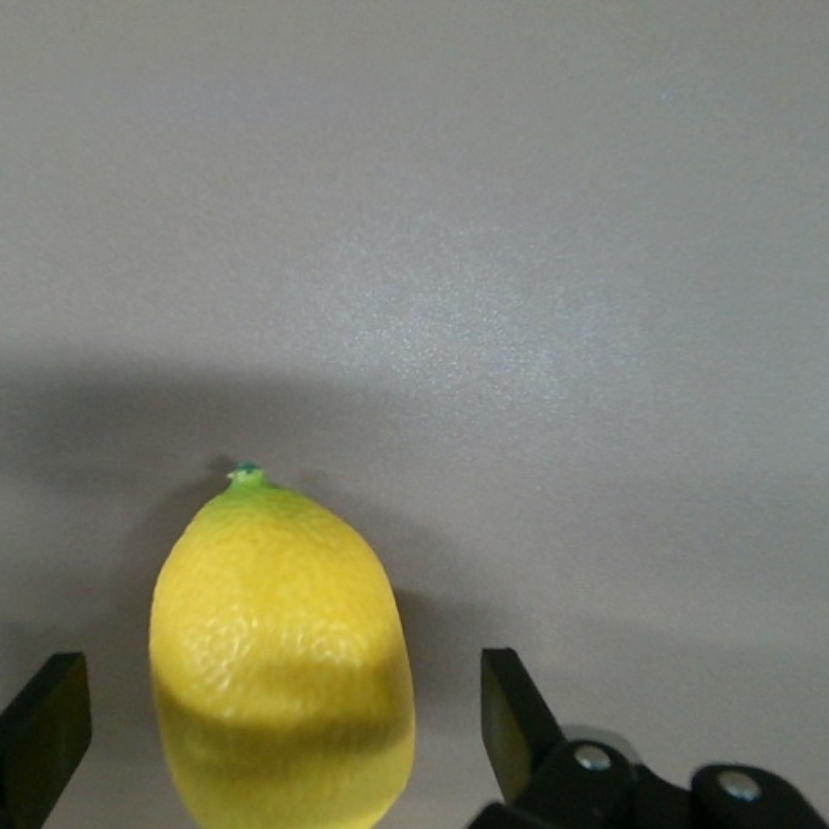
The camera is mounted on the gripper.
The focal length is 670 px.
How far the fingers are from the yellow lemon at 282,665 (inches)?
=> Something like 1.5 in.
